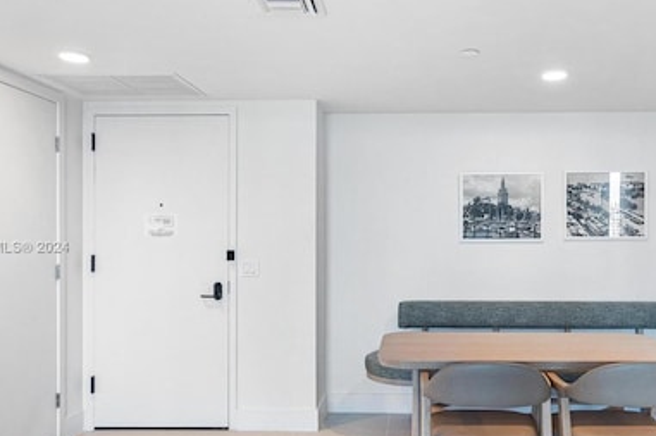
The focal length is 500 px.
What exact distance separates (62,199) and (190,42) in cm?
175

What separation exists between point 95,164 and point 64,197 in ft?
1.15

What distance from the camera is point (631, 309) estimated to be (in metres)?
3.68

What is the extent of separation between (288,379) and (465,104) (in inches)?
99.3

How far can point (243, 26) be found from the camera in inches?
102

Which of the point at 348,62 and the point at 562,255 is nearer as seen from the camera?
the point at 348,62

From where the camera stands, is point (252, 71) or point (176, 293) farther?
point (176, 293)

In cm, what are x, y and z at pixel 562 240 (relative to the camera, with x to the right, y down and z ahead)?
(197, 19, 394)

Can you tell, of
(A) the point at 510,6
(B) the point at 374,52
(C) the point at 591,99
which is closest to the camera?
(A) the point at 510,6

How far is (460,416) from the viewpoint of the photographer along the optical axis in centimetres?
242

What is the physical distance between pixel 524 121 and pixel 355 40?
203 cm

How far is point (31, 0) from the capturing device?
8.06 ft

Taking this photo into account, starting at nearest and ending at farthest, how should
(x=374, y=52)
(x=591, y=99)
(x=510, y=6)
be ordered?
(x=510, y=6), (x=374, y=52), (x=591, y=99)

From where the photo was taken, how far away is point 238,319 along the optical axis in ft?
12.8

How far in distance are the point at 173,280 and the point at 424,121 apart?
7.78 feet

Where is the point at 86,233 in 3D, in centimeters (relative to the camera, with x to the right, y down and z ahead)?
(-178, 13, 409)

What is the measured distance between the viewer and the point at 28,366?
353 centimetres

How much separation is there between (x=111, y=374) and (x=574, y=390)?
3.37 m

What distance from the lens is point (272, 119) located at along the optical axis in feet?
13.0

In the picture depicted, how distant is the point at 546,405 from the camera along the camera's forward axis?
84.3 inches

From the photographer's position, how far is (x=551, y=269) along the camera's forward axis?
3939 mm

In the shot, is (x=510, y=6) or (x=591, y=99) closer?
(x=510, y=6)

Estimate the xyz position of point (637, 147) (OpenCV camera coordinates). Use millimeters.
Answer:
(2578, -590, 3867)
